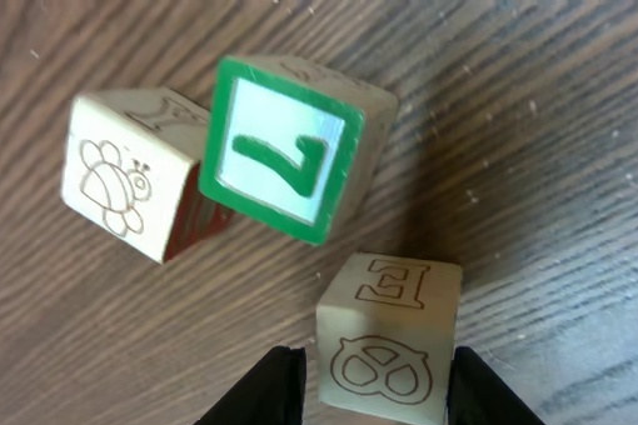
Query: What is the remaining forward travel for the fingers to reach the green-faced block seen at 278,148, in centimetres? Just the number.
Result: 0.6
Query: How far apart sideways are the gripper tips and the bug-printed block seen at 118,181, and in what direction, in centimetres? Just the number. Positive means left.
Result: 5.4
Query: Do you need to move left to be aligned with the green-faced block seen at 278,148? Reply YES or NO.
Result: YES
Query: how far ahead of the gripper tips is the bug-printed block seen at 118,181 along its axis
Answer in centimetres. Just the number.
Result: 1.6
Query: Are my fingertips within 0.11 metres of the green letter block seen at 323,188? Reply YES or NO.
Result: YES
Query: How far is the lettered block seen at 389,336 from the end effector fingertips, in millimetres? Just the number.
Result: 13
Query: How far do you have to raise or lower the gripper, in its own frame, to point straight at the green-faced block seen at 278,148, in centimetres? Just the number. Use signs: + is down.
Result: -5.1
